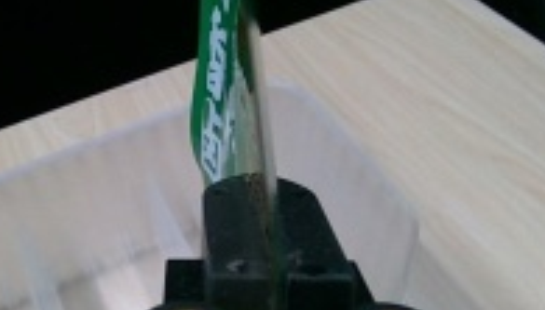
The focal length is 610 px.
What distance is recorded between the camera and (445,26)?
1.752ft

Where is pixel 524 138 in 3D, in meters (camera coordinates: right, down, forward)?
(0.169, -0.011, 0.440)

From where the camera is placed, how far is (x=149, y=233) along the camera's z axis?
368 millimetres

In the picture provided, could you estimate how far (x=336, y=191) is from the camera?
1.102ft

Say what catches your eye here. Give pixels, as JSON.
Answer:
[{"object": "packet", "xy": [224, 40]}]

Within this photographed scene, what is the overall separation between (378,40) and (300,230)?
458 millimetres

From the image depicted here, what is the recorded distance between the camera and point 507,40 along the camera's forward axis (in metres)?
0.518

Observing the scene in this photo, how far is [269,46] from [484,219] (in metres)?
0.229

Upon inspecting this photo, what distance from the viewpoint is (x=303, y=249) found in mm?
82

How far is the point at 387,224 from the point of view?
0.981ft

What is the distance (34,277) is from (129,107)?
172 millimetres

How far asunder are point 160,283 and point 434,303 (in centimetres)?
15.7

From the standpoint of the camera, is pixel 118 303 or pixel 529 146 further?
pixel 529 146

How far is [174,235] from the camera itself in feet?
1.193

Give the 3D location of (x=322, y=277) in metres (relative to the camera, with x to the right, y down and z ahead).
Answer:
(0.006, 0.015, 0.075)

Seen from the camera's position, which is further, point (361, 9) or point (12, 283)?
point (361, 9)

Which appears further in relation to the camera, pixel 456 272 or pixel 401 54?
pixel 401 54

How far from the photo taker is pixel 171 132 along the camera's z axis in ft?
1.080
